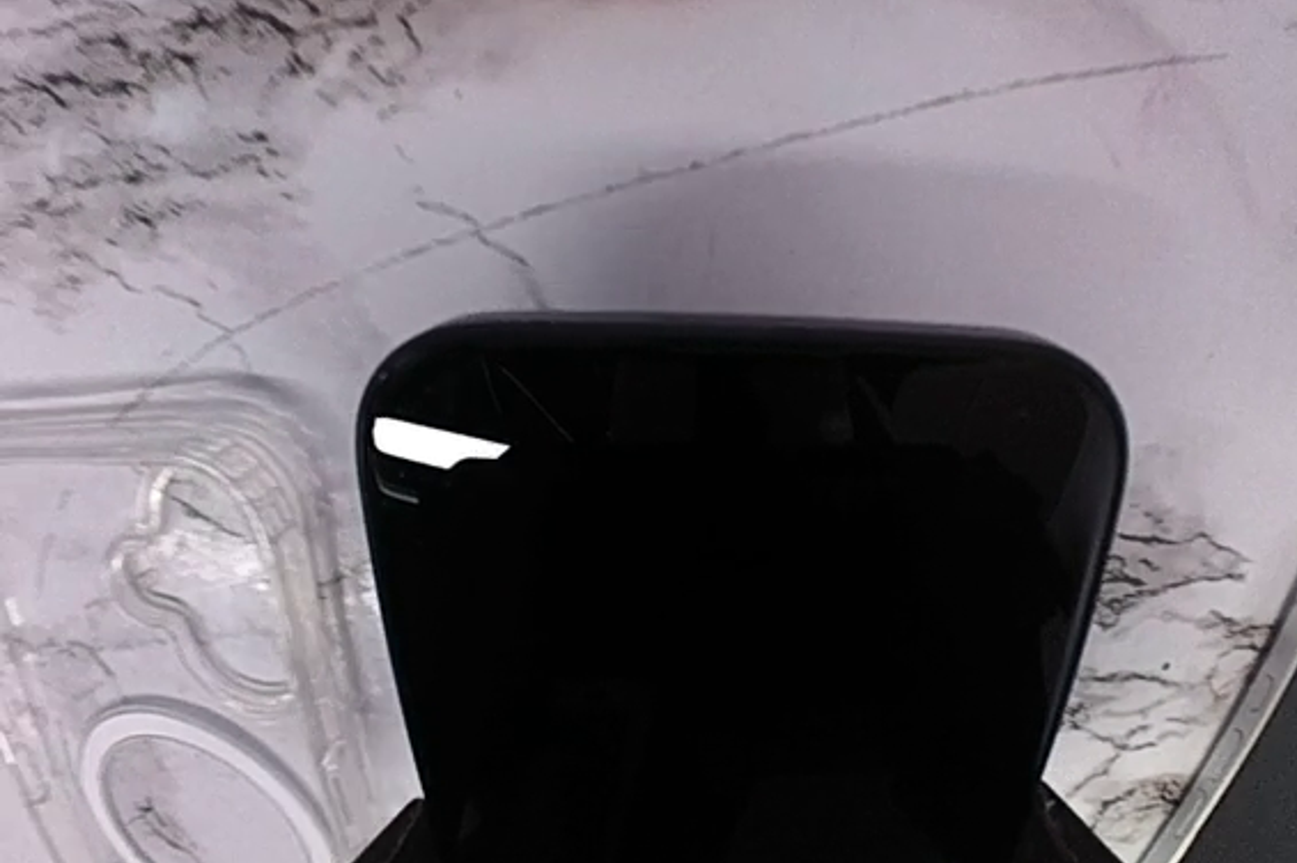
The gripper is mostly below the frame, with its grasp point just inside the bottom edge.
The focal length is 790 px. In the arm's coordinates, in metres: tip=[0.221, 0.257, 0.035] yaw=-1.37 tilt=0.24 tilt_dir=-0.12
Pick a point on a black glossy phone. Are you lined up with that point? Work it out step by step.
Black glossy phone: at (735, 634)
Going straight down, the gripper lands at: (724, 844)
Offset right in the picture ≈ 0.000 m
Offset up in the picture ≈ 0.037 m
Picture right, in the arm's axes = (cos(yaw), sin(yaw)) = (cos(-1.37), sin(-1.37)) = (0.199, -0.980)
Picture up, in the arm's axes = (-sin(yaw), cos(yaw)) = (0.980, 0.199)
Move = offset right × picture right + offset up × picture up = 0.000 × (0.199, -0.980) + 0.037 × (0.980, 0.199) = (0.036, 0.007) m
Goal = tip + move = (0.221, 0.257) + (0.036, 0.007) = (0.257, 0.264) m
Distance to move = √(0.036² + 0.007²) = 0.037 m
Lined up (within 0.02 m)? 0.037 ≥ 0.02, so no
